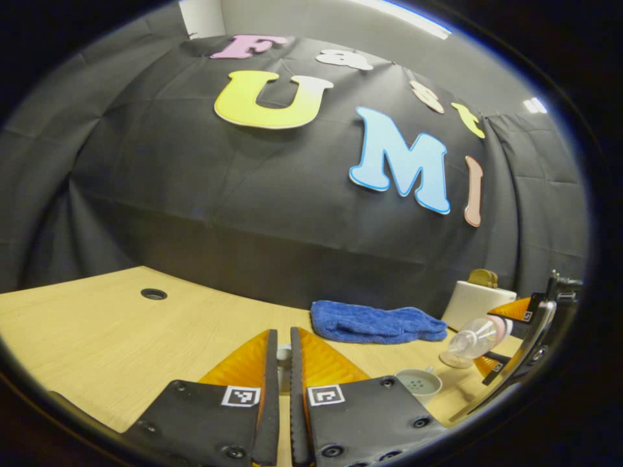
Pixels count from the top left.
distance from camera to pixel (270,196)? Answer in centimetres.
49.7
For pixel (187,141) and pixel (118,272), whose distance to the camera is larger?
pixel (187,141)
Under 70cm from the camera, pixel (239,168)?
Yes
